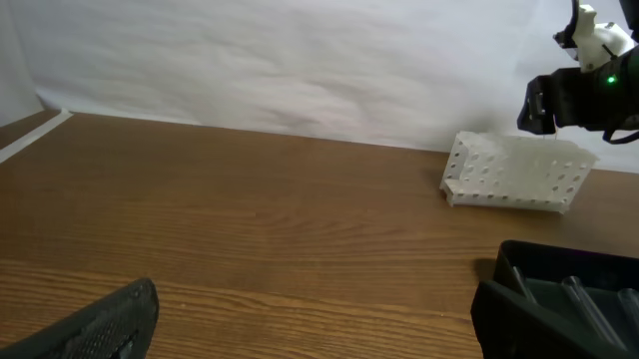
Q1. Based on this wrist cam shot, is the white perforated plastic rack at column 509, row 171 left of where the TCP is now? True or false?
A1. False.

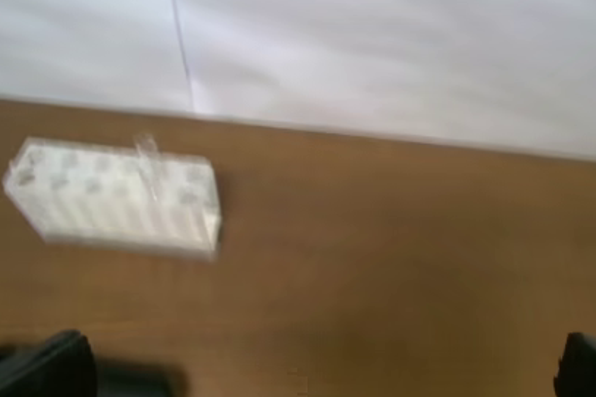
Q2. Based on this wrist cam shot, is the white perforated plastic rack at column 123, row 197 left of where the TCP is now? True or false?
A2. True.

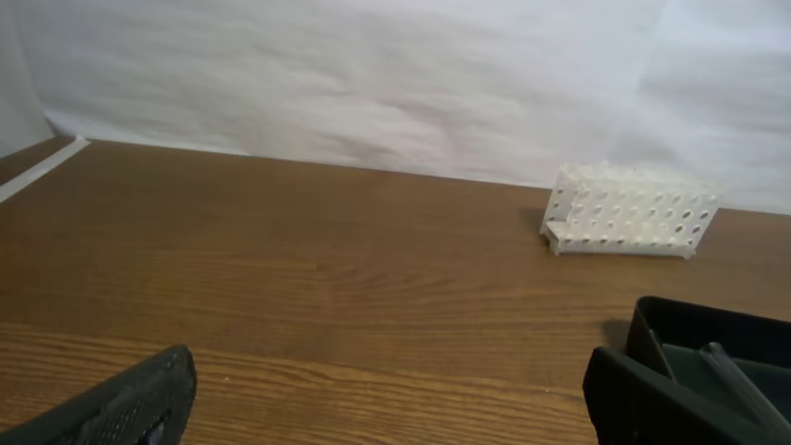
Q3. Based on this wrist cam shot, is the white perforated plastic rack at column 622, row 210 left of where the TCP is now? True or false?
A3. False.

